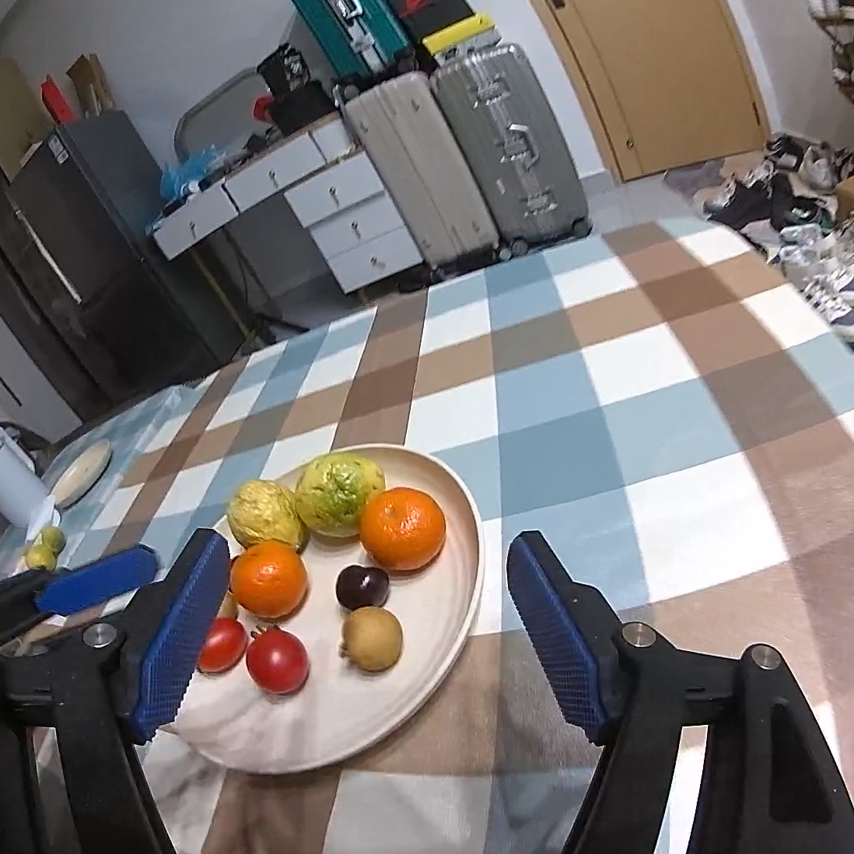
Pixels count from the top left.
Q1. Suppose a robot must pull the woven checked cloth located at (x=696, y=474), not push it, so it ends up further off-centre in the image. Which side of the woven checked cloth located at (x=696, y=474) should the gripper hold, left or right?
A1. right

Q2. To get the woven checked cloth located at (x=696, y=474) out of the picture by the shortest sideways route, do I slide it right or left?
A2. right

